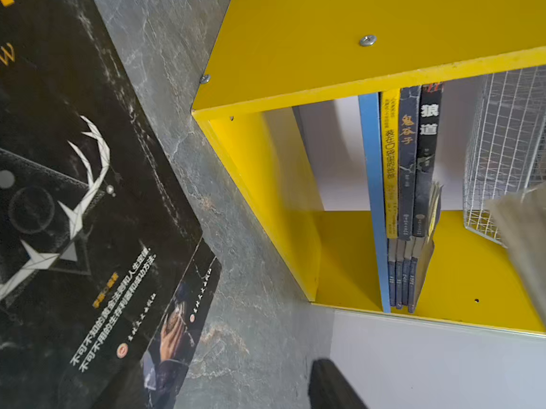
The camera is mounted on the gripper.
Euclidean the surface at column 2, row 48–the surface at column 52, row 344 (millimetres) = 106
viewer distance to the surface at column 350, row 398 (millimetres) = 80
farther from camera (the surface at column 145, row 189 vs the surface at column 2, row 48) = surface at column 145, row 189
